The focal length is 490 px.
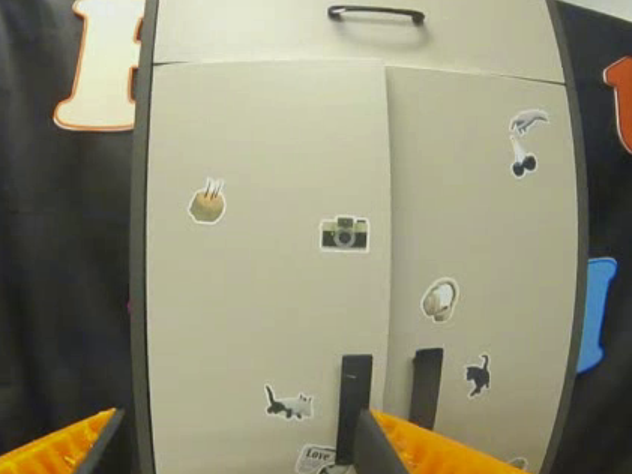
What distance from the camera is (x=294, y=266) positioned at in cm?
45.6

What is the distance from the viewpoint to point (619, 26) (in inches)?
34.41

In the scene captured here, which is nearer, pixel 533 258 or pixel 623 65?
pixel 533 258

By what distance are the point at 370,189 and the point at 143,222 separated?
22.5 centimetres

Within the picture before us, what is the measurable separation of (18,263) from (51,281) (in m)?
0.072

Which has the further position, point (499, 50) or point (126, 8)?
point (126, 8)

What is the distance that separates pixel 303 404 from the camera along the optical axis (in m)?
0.462

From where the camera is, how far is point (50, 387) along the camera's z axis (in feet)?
2.442

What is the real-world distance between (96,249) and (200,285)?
0.411 metres

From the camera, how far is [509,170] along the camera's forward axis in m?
0.488

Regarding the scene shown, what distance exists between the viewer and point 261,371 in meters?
0.454

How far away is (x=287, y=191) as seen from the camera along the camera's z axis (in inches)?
17.89

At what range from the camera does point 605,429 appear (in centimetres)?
86.6

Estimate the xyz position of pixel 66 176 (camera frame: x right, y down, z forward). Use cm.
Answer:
(-42.9, -11.6, 74.4)

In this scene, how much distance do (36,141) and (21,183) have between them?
0.090 meters

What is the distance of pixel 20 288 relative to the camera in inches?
28.75

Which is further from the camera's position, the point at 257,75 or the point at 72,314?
the point at 72,314

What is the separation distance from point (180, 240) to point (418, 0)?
41.4cm

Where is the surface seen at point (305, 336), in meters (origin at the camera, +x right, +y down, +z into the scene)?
(-0.009, 0.111, 0.459)

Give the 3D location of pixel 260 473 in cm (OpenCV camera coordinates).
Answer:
(-5.0, 29.0, 45.7)

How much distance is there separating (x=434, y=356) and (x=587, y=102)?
2.351 feet
